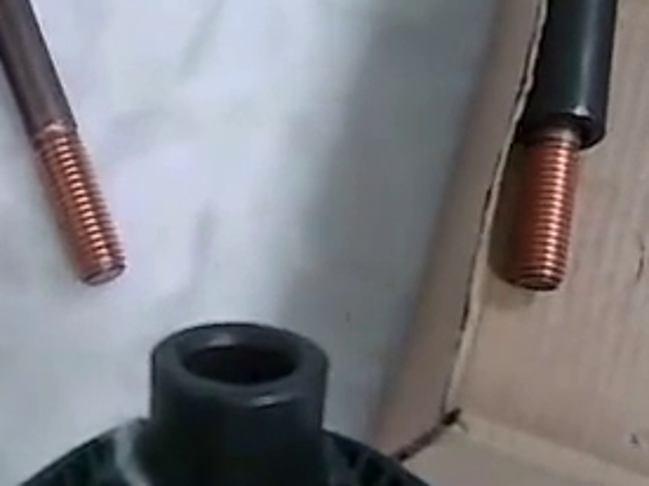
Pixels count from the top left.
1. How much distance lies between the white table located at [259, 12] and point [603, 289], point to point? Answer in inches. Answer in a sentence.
My estimate is 3.6 in.
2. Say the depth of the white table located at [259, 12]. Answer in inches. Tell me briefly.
About 8.9 in.
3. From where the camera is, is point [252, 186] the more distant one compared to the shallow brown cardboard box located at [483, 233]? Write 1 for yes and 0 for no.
1
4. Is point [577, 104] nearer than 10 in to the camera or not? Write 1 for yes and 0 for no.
1
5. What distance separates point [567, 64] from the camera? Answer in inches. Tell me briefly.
Depth: 8.3 in.
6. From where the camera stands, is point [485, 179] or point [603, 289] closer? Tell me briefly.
Point [485, 179].
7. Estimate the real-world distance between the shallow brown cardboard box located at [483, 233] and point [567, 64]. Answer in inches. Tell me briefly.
2.4 in or so.
